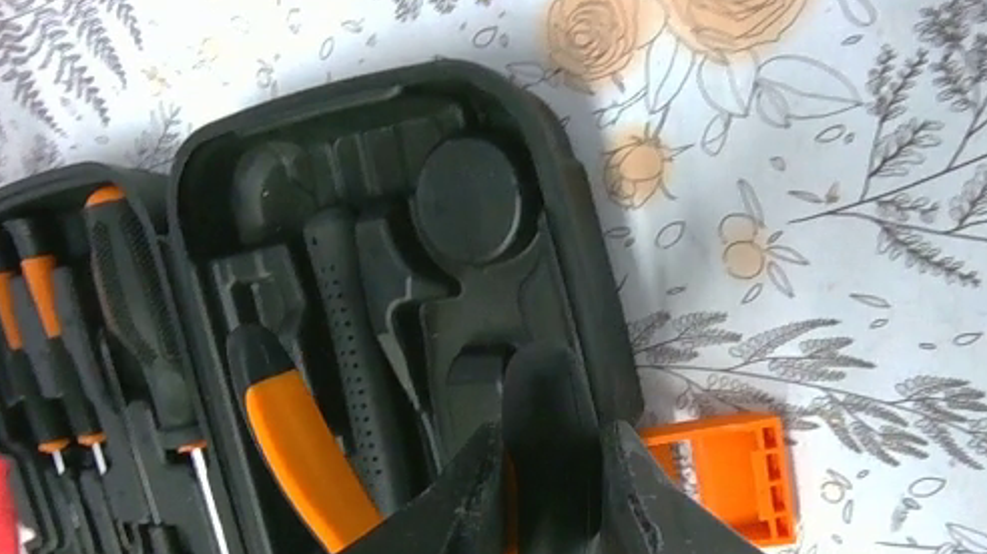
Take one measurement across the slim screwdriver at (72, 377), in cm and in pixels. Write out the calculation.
Real size ≈ 10.7 cm
Edge pixels: (22, 218), (103, 473)
Size in pixels = √((103 - 22)² + (473 - 218)²) = 268 px
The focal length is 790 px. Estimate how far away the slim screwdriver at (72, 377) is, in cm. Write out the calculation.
Depth = focal length · real size / size in pixels = 790 · 10.7 / 268 = 31.5 cm
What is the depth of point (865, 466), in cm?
20.6
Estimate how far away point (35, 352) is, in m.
0.322
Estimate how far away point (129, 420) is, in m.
0.303
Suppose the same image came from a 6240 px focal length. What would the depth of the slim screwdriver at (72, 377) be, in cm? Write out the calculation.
Depth = focal length · real size / size in pixels = 6240 · 10.7 / 268 = 249.1 cm
